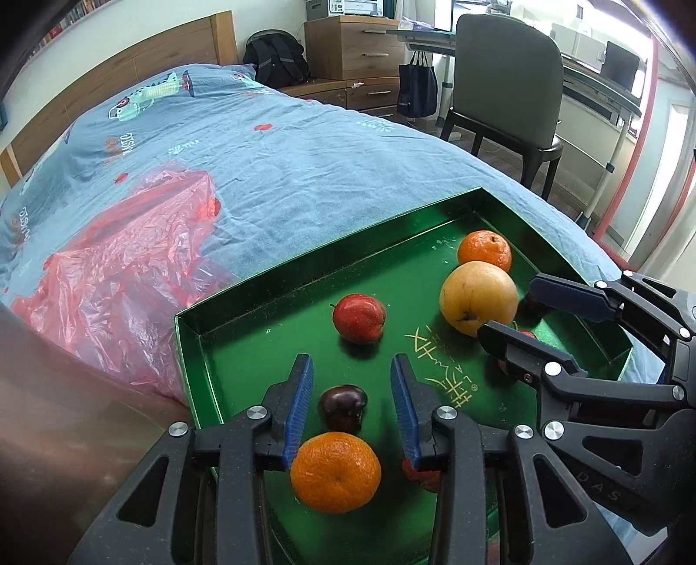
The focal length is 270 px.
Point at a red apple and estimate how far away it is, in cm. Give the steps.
Position in the image: (359, 317)
Edges: (332, 313), (384, 324)
Size in the image = √((384 − 332)² + (324 − 313)²) = 53 px
True size ≈ 3.3 cm
Distance = focal length × true size ÷ size in the image = 270 × 3.3 ÷ 53 = 16.8 cm
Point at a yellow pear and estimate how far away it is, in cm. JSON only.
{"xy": [476, 298], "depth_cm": 14.9}
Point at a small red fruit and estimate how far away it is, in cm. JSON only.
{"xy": [420, 476], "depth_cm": 10.6}
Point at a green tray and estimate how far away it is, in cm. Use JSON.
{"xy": [326, 254], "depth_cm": 19.9}
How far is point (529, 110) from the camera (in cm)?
55.5
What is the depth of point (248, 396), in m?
0.160
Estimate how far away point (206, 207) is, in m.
0.277
